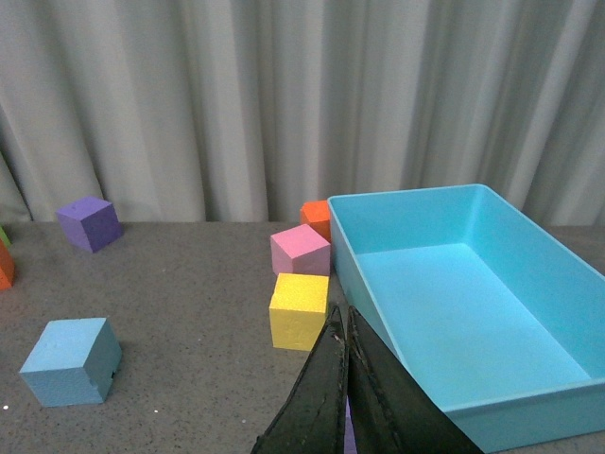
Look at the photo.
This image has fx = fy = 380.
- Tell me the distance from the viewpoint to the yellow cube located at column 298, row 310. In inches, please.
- 14.8 in, roughly.
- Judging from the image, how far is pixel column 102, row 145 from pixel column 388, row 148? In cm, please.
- Roughly 45.8 cm.
